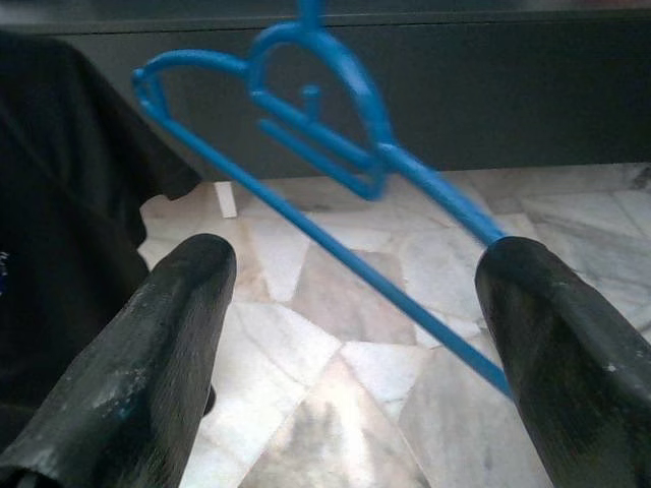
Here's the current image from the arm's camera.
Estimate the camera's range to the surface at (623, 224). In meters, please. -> Somewhere near 1.062 m.
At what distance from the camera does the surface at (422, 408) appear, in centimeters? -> Roughly 77.4 cm from the viewpoint.
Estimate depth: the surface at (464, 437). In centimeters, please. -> Maybe 74.3 cm.
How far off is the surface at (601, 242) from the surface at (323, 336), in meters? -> About 0.737 m.
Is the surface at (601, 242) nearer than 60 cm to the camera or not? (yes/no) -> no
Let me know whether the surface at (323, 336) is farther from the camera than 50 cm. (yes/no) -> yes
